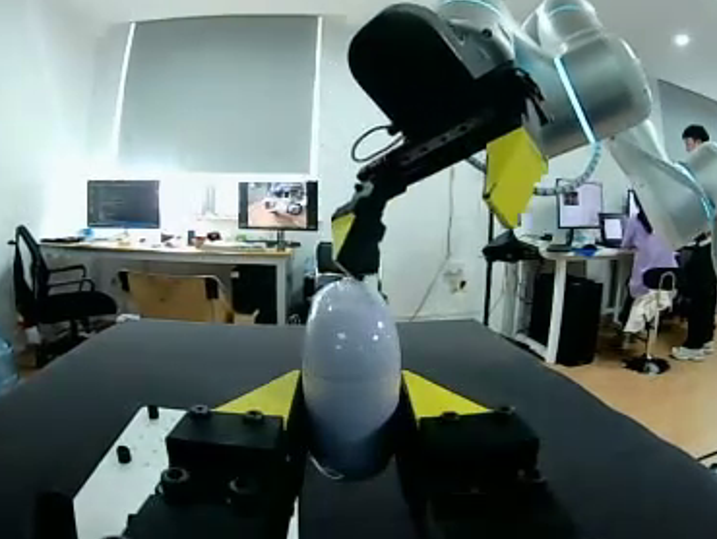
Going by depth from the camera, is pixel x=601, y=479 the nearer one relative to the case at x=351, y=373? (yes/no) No.
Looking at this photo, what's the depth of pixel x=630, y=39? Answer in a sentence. Pixel x=630, y=39 is at a depth of 2.37m.
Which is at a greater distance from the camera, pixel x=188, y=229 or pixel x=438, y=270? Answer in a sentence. Of pixel x=188, y=229 and pixel x=438, y=270, the one sitting further away is pixel x=438, y=270.
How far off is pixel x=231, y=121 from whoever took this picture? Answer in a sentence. The photo places pixel x=231, y=121 at a depth of 2.69m.
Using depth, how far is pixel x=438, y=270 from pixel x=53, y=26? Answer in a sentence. distance from pixel x=438, y=270 to pixel x=53, y=26 is roughly 3.35m
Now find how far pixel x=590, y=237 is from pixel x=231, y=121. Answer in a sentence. The distance separating pixel x=231, y=121 and pixel x=590, y=237 is roughly 2.73m.
